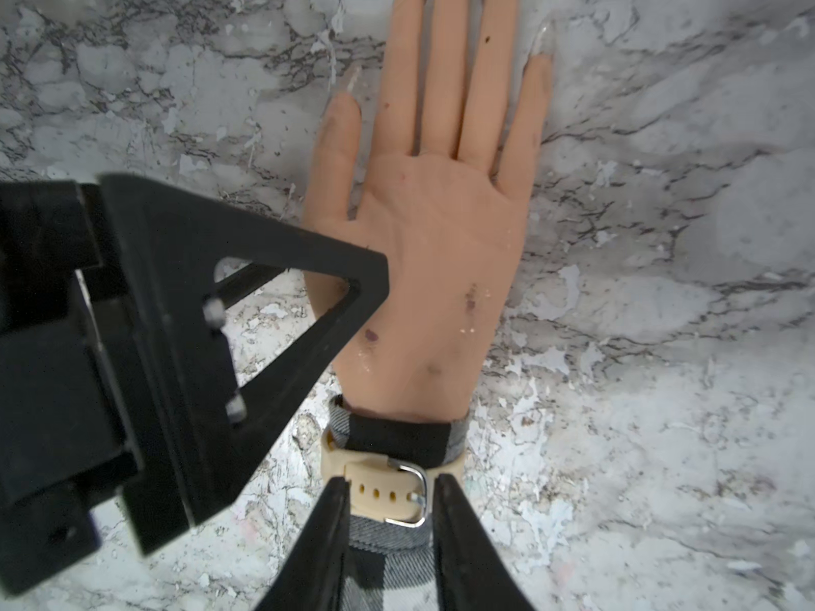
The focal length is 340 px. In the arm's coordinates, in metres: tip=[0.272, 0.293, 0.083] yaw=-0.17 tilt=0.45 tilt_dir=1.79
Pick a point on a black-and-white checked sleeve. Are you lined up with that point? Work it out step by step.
Black-and-white checked sleeve: pixel (394, 571)
Going straight down, the gripper lands at: (411, 405)
Offset right in the image: about 0.000 m
Offset up in the image: about -0.036 m
Image right, in the arm's axes = (cos(yaw), sin(yaw)) = (cos(-0.17), sin(-0.17)) = (0.986, -0.169)
Image up, in the arm's axes = (-sin(yaw), cos(yaw)) = (0.169, 0.986)
Move = offset right * image right + offset up * image up = 0.000 * (0.986, -0.169) + (-0.036) * (0.169, 0.986) = (-0.006, -0.035) m
Target = tip + move = (0.272, 0.293) + (-0.006, -0.035) = (0.266, 0.258) m
Length of the move = sqrt((-0.006)^2 + (-0.035)^2) = 0.036 m
Lined up (within 0.02 m)? 0.036 >= 0.02, so no
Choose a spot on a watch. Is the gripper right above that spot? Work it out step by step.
Watch: pixel (383, 495)
Going straight down, the gripper lands at: (411, 405)
Offset right in the image: about -0.003 m
Offset up in the image: about -0.011 m
Image right, in the arm's axes = (cos(yaw), sin(yaw)) = (cos(-0.17), sin(-0.17)) = (0.986, -0.169)
Image up, in the arm's axes = (-sin(yaw), cos(yaw)) = (0.169, 0.986)
Move = offset right * image right + offset up * image up = -0.003 * (0.986, -0.169) + (-0.011) * (0.169, 0.986) = (-0.005, -0.010) m
Target = tip + move = (0.272, 0.293) + (-0.005, -0.010) = (0.267, 0.283) m
Length of the move = sqrt((-0.005)^2 + (-0.010)^2) = 0.011 m
Lined up (within 0.02 m)? 0.011 < 0.02, so yes
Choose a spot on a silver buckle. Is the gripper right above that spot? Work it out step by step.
Silver buckle: pixel (416, 498)
Going straight down, the gripper lands at: (411, 405)
Offset right in the image: about 0.008 m
Offset up in the image: about -0.011 m
Image right, in the arm's axes = (cos(yaw), sin(yaw)) = (cos(-0.17), sin(-0.17)) = (0.986, -0.169)
Image up, in the arm's axes = (-sin(yaw), cos(yaw)) = (0.169, 0.986)
Move = offset right * image right + offset up * image up = 0.008 * (0.986, -0.169) + (-0.011) * (0.169, 0.986) = (0.006, -0.012) m
Target = tip + move = (0.272, 0.293) + (0.006, -0.012) = (0.278, 0.281) m
Length of the move = sqrt(0.006^2 + (-0.012)^2) = 0.013 m
Lined up (within 0.02 m)? 0.013 < 0.02, so yes
